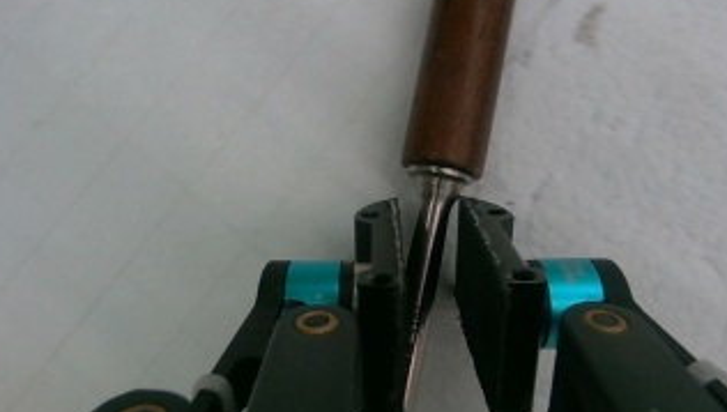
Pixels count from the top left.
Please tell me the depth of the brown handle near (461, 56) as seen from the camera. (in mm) 91 mm or so.
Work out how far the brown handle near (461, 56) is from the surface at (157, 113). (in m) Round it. roughly 0.07 m
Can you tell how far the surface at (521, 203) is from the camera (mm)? Maybe 108 mm.
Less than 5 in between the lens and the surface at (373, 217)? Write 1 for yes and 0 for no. 1
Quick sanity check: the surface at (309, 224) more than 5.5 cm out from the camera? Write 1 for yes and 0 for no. 1
